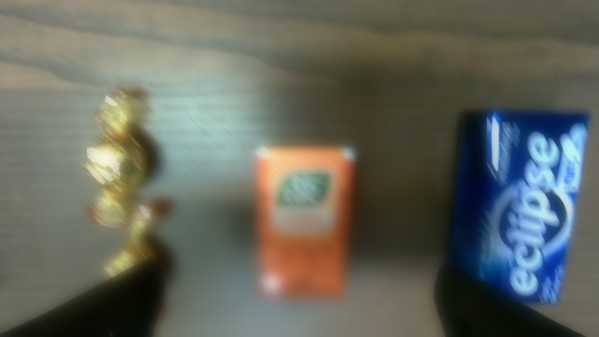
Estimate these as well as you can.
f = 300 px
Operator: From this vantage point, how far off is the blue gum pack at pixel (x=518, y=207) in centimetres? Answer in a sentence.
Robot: The blue gum pack at pixel (x=518, y=207) sits 11 cm from the camera.
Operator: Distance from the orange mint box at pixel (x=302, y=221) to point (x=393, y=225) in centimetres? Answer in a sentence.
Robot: The segment joining point (x=393, y=225) and the orange mint box at pixel (x=302, y=221) has a length of 5 cm.
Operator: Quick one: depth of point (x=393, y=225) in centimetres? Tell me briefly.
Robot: The depth of point (x=393, y=225) is 14 cm.
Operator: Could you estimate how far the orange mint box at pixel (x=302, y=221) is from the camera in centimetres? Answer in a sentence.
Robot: From the lens, the orange mint box at pixel (x=302, y=221) is about 12 cm away.
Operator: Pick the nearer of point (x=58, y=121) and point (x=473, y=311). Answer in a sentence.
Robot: Looking at point (x=58, y=121) and point (x=473, y=311), what sits nearer the lens is point (x=473, y=311).
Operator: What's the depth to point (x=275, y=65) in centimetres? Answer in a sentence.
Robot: From the viewpoint of this photo, point (x=275, y=65) is 13 cm away.
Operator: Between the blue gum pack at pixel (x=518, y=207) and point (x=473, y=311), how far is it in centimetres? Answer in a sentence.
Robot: A string stretched from point (x=473, y=311) to the blue gum pack at pixel (x=518, y=207) would measure 6 cm.
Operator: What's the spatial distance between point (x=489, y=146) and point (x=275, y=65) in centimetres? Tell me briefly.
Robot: The distance separating point (x=489, y=146) and point (x=275, y=65) is roughly 9 cm.
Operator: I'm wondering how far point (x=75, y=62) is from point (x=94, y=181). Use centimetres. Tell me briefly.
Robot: Between point (x=94, y=181) and point (x=75, y=62), the distance is 5 cm.
